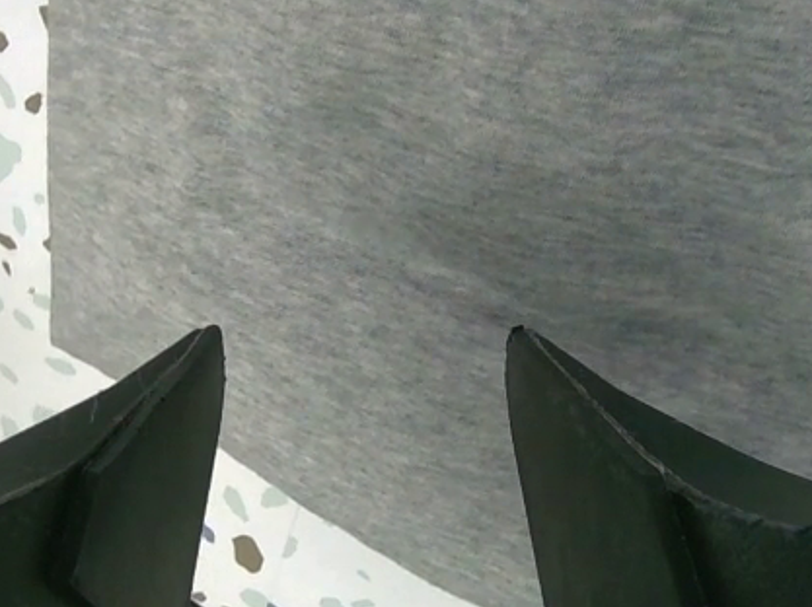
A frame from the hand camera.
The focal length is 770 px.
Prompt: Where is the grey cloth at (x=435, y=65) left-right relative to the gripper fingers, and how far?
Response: 0.6 inches right

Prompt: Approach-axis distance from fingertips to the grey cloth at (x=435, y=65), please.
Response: 1.8 inches

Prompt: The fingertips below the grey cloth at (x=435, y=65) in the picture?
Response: yes

